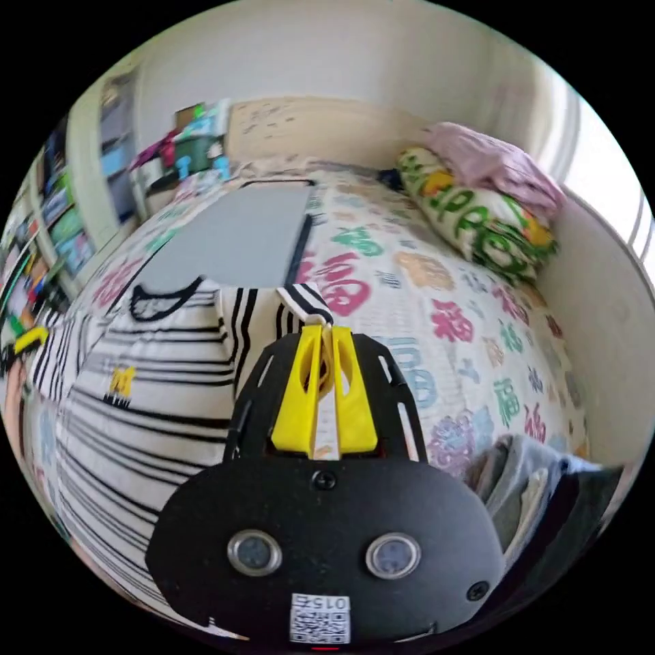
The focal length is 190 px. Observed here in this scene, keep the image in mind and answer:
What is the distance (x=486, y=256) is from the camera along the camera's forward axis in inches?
27.55

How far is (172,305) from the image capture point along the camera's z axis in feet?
1.396

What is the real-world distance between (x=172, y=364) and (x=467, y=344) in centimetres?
76.5

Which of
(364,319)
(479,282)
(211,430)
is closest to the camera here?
(211,430)

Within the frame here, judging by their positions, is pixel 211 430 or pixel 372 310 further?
pixel 372 310

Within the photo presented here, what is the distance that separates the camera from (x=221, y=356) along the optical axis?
0.362 metres

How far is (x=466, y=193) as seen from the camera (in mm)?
619

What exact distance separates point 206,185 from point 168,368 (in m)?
1.658

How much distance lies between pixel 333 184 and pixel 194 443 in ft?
5.336

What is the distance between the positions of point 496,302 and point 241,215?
120.3cm

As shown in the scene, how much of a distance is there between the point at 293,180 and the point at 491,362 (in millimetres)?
1647

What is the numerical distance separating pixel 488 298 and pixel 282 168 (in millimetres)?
1866

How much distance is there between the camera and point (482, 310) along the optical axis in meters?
0.560

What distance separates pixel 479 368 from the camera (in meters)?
0.426

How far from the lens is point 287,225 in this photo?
0.715m

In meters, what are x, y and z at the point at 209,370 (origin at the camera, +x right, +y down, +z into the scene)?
(-0.233, 0.077, 0.345)

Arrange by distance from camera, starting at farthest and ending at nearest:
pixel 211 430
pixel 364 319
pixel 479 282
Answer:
pixel 479 282
pixel 364 319
pixel 211 430

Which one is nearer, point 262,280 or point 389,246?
point 262,280

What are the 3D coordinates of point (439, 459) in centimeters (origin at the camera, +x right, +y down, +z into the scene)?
(24.1, 26.6, 30.5)

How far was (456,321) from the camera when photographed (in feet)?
1.697

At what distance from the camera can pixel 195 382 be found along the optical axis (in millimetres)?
328

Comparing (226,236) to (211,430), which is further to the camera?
(226,236)

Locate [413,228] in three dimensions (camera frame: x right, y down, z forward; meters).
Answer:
(0.470, -0.549, 0.866)
